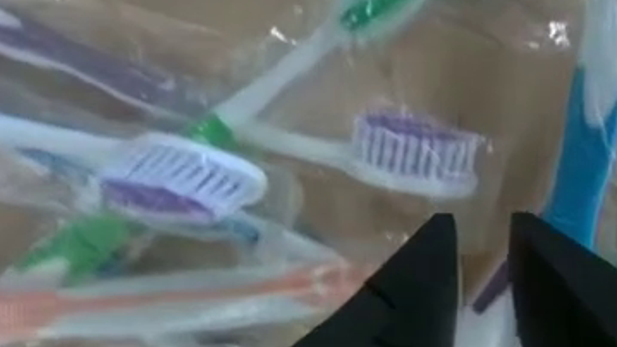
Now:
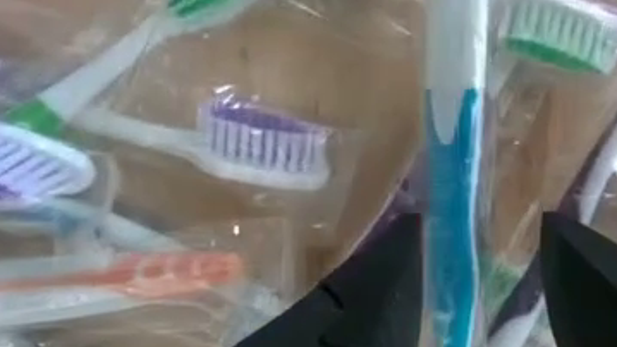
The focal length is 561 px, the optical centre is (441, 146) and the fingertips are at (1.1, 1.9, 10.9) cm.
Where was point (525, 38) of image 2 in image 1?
out of view
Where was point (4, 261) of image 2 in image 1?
[198, 271]
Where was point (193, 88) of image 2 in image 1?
[351, 101]
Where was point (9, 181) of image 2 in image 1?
[202, 196]
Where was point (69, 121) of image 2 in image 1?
[240, 135]
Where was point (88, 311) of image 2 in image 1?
[268, 319]
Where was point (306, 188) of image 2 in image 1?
[457, 195]
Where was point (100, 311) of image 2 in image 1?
[278, 319]
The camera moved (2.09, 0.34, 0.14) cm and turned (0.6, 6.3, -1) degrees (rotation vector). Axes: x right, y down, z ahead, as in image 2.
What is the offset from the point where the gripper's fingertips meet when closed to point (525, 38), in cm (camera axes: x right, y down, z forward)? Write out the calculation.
Same point in image 1: out of view, so can't triangulate
Depth by eye ~ 12.7 cm
Right of the camera = (x - centre x) * depth / focal length = (525 - 441) * 12.7 / 561 = 1.9 cm
Down from the camera = (y - centre y) * depth / focal length = (38 - 146) * 12.7 / 561 = -2.4 cm
From the fingertips = (right, down, depth) - fingertips = (1.9, -2.4, 12.7) - (1.1, 1.9, 10.9) = (0.8, -4.3, 1.8) cm
Between the fingers? no
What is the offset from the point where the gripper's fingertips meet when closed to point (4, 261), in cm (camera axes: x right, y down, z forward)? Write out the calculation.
Same point in image 1: (198, 271)
Lens distortion: small
Corrected for the turn = (198, 271) rotated by (-0.6, -6.3, 1) degrees = (118, 279)
Parallax in x = 118 - 4 = 114 px
Pixels from centre = 118 - 441 = -323 px
Depth = (focal length * move right - pixels from centre * move ahead) / parallax = (561 * 2.09 - (-323) * 0.14) / 114 = (1172.49 - (-45.22)) / 114 = 1217.71 / 114 = 10.7 cm
Right of the camera = (x - centre x) * depth / focal length = (4 - 441) * 10.7 / 561 = -8.3 cm
Down from the camera = (y - centre y) * depth / focal length = (261 - 146) * 10.7 / 561 = 2.2 cm
From the fingertips = (right, down, depth) - fingertips = (-8.3, 2.2, 10.7) - (1.1, 1.9, 10.9) = (-9.4, 0.3, -0.2) cm
Between the fingers? no
